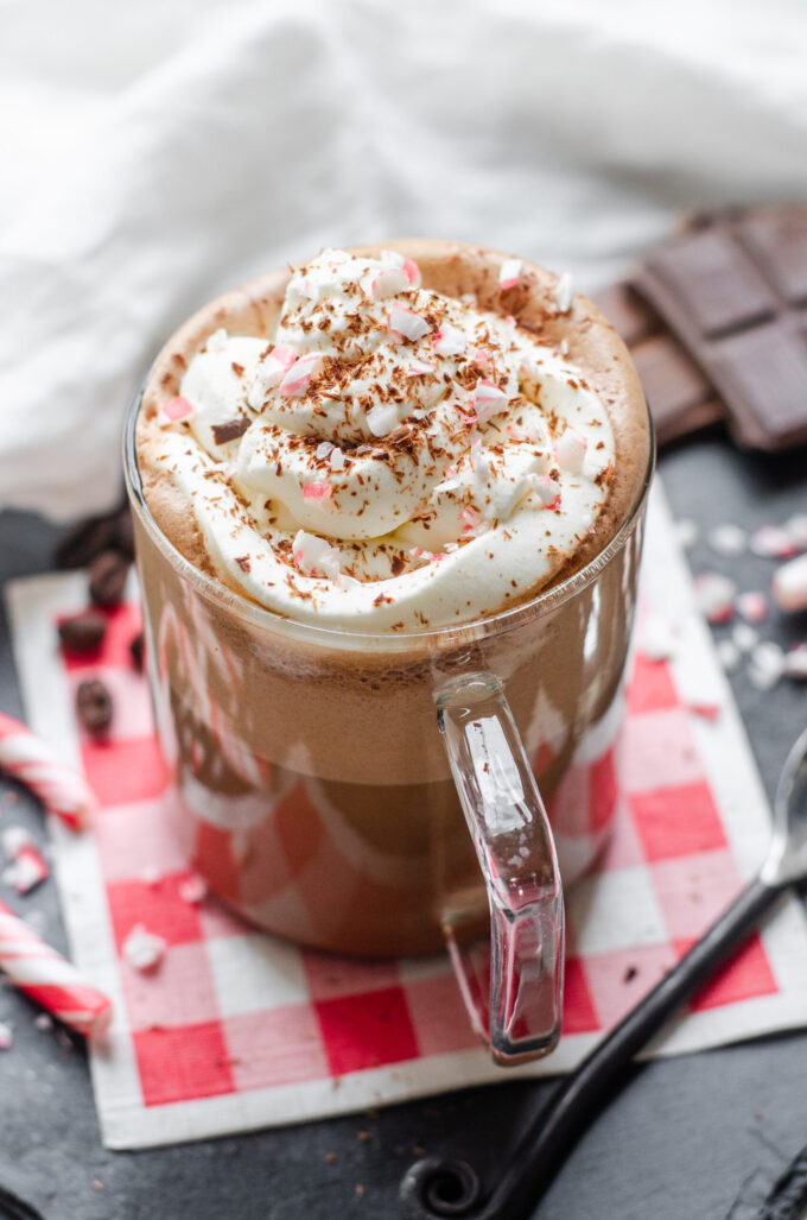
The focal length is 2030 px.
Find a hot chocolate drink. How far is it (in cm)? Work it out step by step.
Location: (383, 574)
Endpoints: (324, 944), (432, 241)
Size in the image = √((432 − 324)² + (944 − 241)²) = 711 px
Actual size ≈ 11.6 cm
Depth = focal length × actual size / size in the image = 2030 × 11.6 / 711 = 33.1 cm
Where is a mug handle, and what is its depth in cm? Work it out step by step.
Location: (503, 873)
Endpoints: (478, 672), (529, 1056)
Size in the image = √((529 − 478)² + (1056 − 672)²) = 387 px
Actual size ≈ 6.0 cm
Depth = focal length × actual size / size in the image = 2030 × 6.0 / 387 = 31.5 cm
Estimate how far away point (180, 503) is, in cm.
33.0
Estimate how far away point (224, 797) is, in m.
0.37
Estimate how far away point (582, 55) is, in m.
0.50
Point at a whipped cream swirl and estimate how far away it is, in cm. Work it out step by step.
Location: (387, 452)
Endpoints: (164, 425), (610, 478)
Size in the image = √((610 − 164)² + (478 − 425)²) = 449 px
Actual size ≈ 7.2 cm
Depth = focal length × actual size / size in the image = 2030 × 7.2 / 449 = 32.6 cm
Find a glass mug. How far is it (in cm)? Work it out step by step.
Location: (393, 770)
Endpoints: (148, 652), (592, 858)
Size in the image = √((592 − 148)² + (858 − 652)²) = 489 px
Actual size ≈ 8.2 cm
Depth = focal length × actual size / size in the image = 2030 × 8.2 / 489 = 34.0 cm
